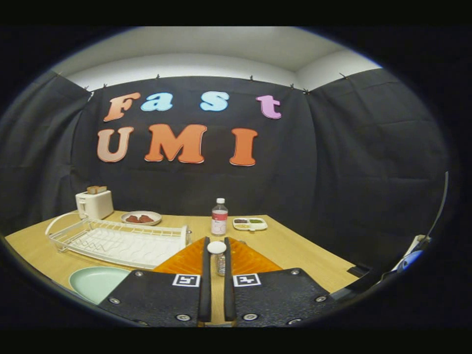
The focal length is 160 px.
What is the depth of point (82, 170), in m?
0.83
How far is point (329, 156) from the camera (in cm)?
76.8
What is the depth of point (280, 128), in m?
0.88
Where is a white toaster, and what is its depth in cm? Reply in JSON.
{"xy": [94, 203], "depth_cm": 58.7}
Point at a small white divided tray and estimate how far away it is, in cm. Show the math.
Position in the image: (249, 223)
Edge pixels: (232, 224), (267, 224)
Size in pixels = 267 - 232 = 35 px
Actual size ~ 16.0 cm
Depth = focal length * actual size / size in pixels = 160 * 16.0 / 35 = 73.1 cm
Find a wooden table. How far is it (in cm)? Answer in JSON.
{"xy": [286, 245], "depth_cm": 48.0}
